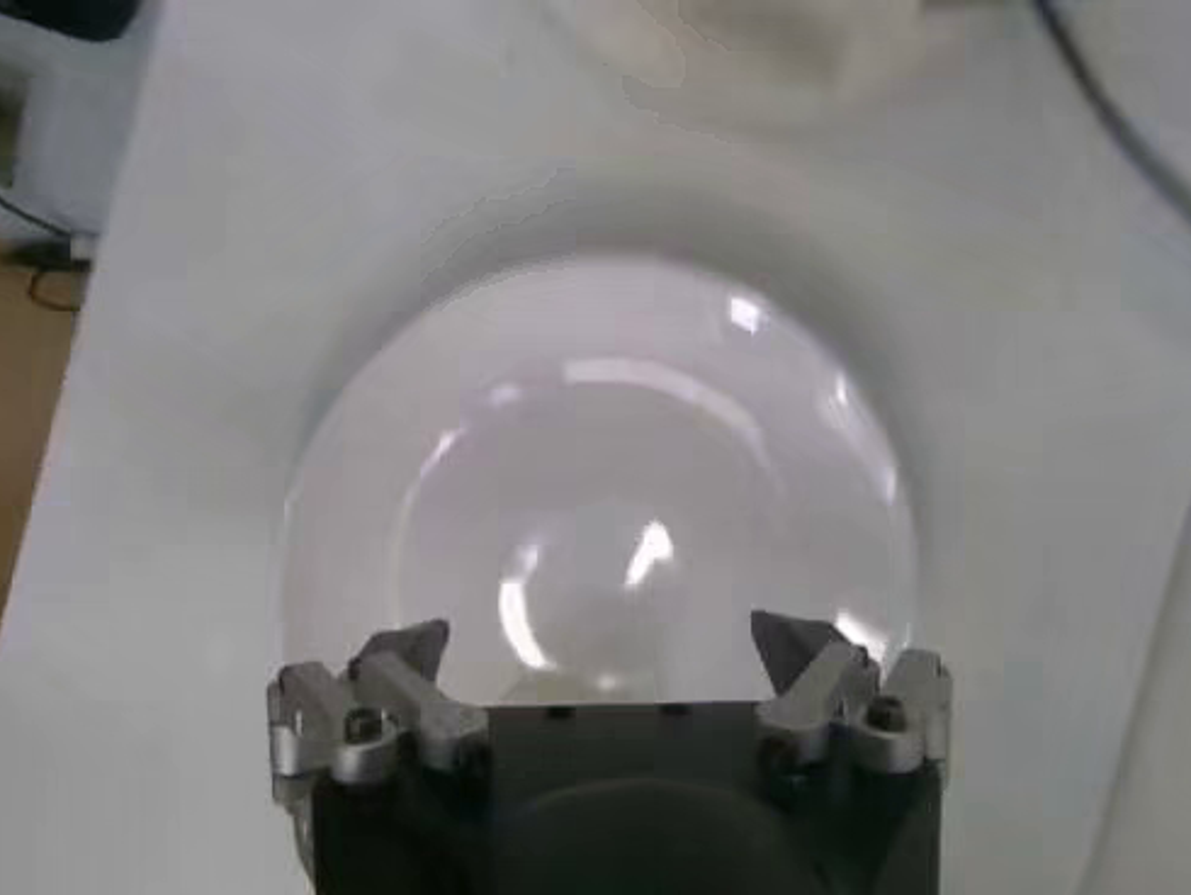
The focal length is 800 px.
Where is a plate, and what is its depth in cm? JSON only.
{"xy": [601, 460], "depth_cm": 40.9}
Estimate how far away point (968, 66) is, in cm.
43.1
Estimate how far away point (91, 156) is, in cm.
84.0
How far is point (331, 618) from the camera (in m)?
0.385
